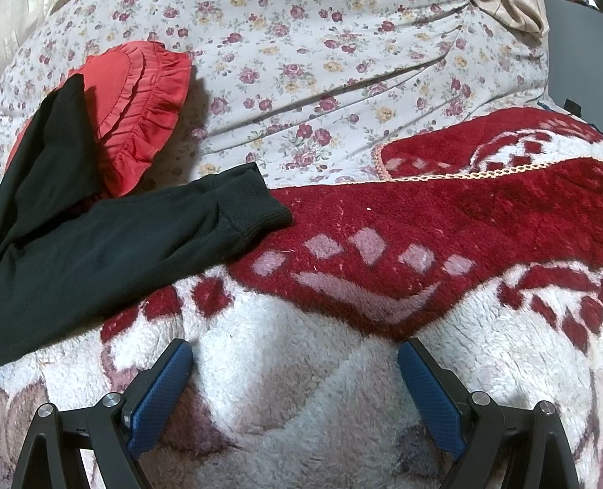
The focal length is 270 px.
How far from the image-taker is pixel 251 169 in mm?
181

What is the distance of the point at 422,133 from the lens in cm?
34.3

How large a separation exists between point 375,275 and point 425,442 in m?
0.088

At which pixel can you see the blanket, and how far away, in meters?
[442, 232], 0.161 meters

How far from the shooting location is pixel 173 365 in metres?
0.087

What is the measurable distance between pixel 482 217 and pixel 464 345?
108mm

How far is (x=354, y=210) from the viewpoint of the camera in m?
0.182

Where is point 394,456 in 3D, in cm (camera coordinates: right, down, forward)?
(3.5, 7.5, 6.9)

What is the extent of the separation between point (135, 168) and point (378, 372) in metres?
0.317

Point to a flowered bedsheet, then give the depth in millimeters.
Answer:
[333, 49], 332 millimeters

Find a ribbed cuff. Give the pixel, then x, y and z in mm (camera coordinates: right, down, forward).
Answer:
(255, 210), at (-28, -21, 162)

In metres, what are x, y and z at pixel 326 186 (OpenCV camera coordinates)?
(0.021, -0.048, 0.219)

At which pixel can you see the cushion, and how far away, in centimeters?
[137, 106], 25.1 centimeters

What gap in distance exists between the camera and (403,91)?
0.332 metres

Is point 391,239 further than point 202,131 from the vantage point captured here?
No

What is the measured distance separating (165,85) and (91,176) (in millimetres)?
145

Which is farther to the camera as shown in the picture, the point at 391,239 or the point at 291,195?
the point at 291,195

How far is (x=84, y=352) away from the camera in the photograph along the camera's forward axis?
0.100 metres

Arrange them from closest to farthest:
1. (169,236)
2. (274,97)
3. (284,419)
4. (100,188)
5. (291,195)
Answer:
1. (284,419)
2. (169,236)
3. (291,195)
4. (100,188)
5. (274,97)

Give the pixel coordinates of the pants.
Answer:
[72, 249]

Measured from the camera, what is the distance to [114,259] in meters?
0.138

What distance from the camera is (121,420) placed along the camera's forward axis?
54 mm
